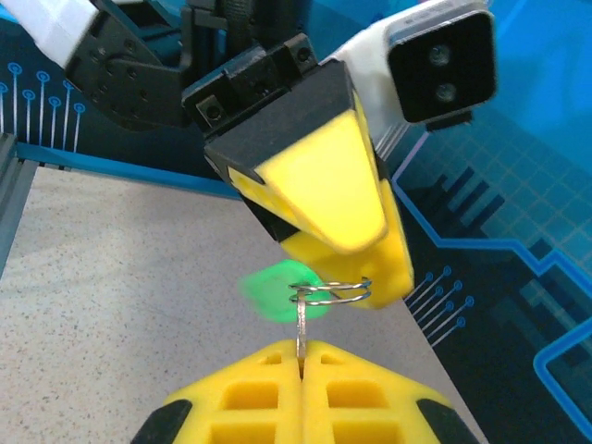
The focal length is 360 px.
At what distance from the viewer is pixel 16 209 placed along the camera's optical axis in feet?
1.746

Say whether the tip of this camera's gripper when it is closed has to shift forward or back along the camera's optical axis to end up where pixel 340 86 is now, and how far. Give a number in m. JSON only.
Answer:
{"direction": "forward", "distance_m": 0.025}

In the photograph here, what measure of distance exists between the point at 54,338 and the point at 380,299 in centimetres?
44.2

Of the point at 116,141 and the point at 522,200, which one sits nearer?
the point at 522,200

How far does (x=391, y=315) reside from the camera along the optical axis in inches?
28.90

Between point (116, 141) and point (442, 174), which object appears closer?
point (116, 141)

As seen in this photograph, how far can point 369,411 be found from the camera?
0.061 m

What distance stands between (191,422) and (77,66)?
23.3 centimetres

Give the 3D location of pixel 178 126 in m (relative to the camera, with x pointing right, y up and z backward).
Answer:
(-0.074, 0.062, -0.225)

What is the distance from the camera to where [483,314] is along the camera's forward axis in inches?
25.24

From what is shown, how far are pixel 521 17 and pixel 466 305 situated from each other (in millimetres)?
539

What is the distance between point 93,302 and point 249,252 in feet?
0.919

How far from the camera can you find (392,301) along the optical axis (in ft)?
0.424

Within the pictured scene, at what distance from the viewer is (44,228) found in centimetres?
52.5

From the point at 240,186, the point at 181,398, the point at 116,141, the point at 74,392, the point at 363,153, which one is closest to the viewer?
the point at 181,398

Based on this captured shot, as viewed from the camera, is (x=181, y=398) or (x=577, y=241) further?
(x=577, y=241)

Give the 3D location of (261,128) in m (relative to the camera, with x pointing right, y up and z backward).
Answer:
(-0.012, 0.033, -0.124)

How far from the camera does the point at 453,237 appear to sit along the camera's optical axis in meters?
0.715

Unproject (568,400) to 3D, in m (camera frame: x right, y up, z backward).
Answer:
(0.391, -0.252, -0.518)

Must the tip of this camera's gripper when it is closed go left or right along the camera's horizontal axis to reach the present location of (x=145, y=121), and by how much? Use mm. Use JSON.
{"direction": "left", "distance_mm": 97}

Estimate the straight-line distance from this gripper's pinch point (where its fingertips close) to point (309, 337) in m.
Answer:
0.526

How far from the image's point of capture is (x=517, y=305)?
1.951 feet

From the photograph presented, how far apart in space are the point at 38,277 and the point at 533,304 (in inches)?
28.55

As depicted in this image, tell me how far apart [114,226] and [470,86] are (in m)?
0.572

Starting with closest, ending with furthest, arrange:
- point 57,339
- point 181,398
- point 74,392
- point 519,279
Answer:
point 181,398, point 74,392, point 57,339, point 519,279

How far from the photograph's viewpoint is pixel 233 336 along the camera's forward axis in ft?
1.747

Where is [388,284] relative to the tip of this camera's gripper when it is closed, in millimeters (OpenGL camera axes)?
(31, 14, -36)
